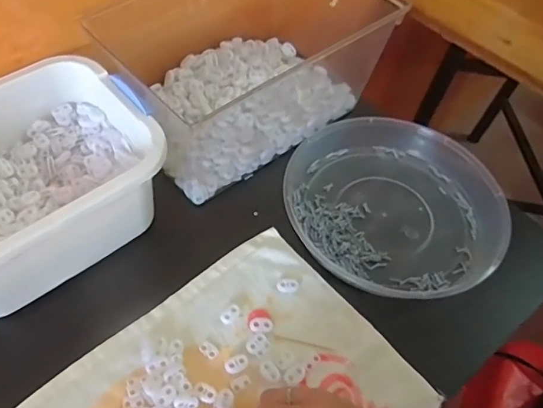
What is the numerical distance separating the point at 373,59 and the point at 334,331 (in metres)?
0.350

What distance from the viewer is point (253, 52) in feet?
2.113

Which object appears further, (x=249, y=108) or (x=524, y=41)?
(x=524, y=41)

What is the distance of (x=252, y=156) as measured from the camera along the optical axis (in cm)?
54.0

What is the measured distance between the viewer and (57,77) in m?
0.473

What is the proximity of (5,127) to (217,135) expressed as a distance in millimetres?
238

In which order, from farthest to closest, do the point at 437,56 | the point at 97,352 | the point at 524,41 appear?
the point at 437,56
the point at 524,41
the point at 97,352

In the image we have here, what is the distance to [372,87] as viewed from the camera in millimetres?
1303

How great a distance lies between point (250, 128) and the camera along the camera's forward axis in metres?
0.564

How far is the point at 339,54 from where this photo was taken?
0.652 metres

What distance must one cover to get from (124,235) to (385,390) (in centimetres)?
29.8

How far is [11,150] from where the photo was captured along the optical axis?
47.1 centimetres

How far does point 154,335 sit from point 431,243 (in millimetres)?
320

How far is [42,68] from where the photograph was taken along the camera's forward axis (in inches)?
18.20

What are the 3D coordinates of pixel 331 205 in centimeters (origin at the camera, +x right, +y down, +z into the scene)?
(6.7, 0.3, 54.0)

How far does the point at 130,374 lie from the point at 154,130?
0.744 ft

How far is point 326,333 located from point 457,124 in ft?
5.190

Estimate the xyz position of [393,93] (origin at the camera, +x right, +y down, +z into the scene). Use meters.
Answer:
(0.316, -0.288, 1.288)

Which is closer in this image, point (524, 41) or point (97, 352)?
point (97, 352)

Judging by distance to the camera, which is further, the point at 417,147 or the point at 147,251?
the point at 417,147

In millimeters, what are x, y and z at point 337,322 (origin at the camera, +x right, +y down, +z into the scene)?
(64, 118, 450)

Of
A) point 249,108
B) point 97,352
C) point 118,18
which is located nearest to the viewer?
point 97,352

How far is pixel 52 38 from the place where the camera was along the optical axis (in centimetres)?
48.4
